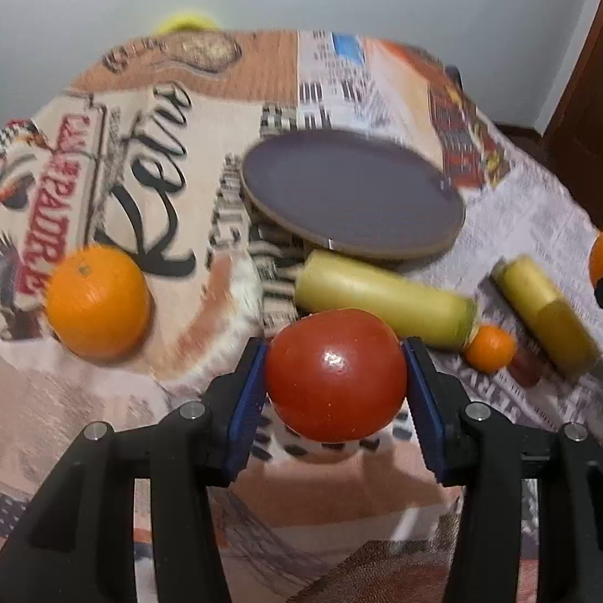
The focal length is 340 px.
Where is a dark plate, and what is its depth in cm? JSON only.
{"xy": [353, 195], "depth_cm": 28.7}
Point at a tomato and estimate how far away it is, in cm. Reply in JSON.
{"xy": [337, 373], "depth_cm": 9.5}
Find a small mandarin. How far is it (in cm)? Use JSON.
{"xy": [490, 348], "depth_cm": 18.6}
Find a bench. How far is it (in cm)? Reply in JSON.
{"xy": [548, 212], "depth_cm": 33.1}
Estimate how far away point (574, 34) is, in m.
1.36
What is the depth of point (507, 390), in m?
0.19
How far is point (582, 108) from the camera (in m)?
1.53
